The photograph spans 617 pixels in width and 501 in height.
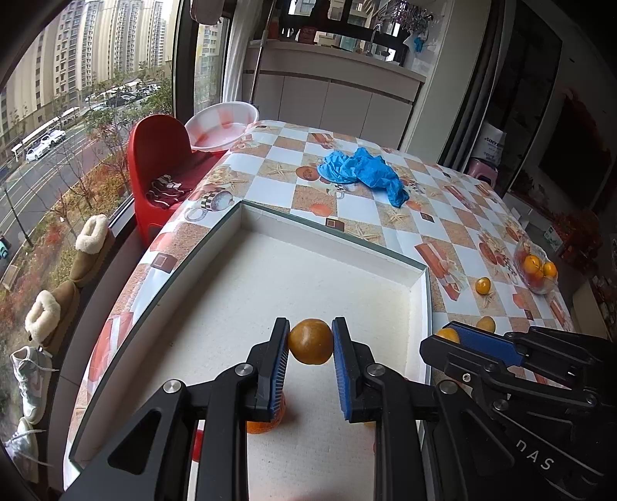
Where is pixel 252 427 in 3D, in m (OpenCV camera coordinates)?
(-0.033, 0.093, 0.109)

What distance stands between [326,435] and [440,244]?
0.296 meters

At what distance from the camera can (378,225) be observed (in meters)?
0.316

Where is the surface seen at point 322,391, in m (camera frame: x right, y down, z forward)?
(0.009, 0.095, 0.158)

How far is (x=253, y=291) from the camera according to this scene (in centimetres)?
20.6

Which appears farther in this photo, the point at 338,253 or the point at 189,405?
the point at 338,253

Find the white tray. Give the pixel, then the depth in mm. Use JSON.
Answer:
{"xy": [423, 308], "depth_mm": 201}

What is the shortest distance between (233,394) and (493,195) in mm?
805

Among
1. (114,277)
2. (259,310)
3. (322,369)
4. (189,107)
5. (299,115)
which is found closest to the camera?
(322,369)

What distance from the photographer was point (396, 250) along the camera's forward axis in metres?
0.287

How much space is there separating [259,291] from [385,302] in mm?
122

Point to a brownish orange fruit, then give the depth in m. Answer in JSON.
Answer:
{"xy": [310, 341], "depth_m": 0.105}

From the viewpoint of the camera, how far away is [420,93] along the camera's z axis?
1.134m

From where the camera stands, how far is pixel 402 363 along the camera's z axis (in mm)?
185

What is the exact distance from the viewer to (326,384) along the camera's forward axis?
0.163 metres

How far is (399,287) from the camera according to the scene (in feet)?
0.797

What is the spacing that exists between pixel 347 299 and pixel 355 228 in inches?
4.56

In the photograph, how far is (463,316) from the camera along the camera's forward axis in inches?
9.20

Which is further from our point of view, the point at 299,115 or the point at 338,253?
the point at 299,115
